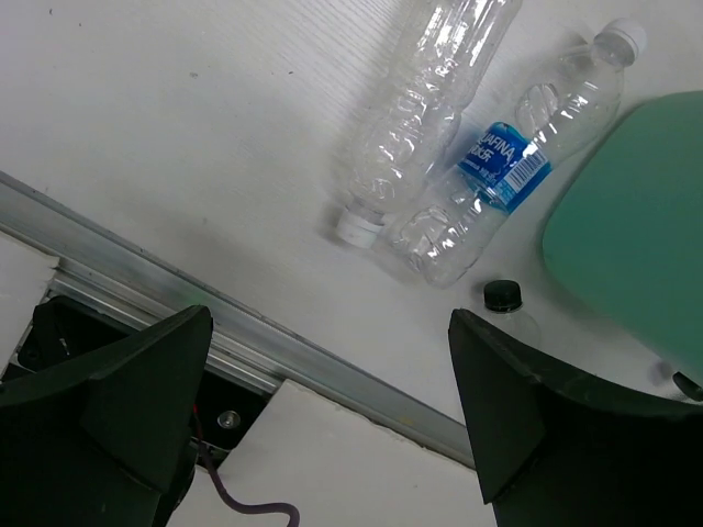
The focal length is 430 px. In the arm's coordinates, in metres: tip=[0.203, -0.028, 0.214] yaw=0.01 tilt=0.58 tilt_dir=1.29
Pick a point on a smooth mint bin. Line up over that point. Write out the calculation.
Smooth mint bin: pixel (623, 236)
Where the gripper would land: (291, 205)
Offset right in the picture ~ 0.221 m
Offset up in the picture ~ -0.011 m
Picture right, in the arm's axes = (cos(yaw), sin(yaw)) = (cos(0.01), sin(0.01)) = (1.000, 0.010)
Picture up, in the arm's axes = (-sin(yaw), cos(yaw)) = (-0.010, 1.000)
Move = offset right * picture right + offset up * picture up = 0.221 * (1.000, 0.010) + (-0.011) * (-0.010, 1.000) = (0.221, -0.009) m
New position = tip + move = (0.203, -0.028) + (0.221, -0.009) = (0.424, -0.037) m
Length of the move = sqrt(0.221**2 + (-0.009)**2) = 0.221 m
Already lined up (within 0.02 m)? 0.221 >= 0.02, so no
